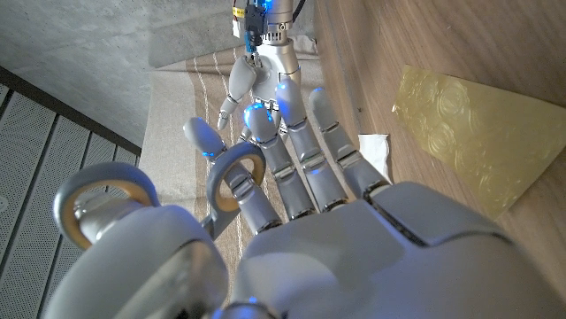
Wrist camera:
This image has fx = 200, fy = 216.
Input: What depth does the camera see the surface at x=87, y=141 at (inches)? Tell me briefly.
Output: 51.8 inches from the camera.
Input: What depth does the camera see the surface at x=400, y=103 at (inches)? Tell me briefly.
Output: 11.2 inches from the camera.
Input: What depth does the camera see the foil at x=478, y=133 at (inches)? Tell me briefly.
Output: 6.9 inches from the camera.
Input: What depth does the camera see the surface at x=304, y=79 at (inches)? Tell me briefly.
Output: 35.5 inches from the camera.
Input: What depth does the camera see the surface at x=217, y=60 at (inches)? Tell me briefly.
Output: 38.8 inches from the camera.
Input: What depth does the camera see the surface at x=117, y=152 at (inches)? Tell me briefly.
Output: 59.5 inches from the camera.
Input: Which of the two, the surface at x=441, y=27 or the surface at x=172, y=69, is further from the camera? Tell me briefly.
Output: The surface at x=172, y=69, by depth.
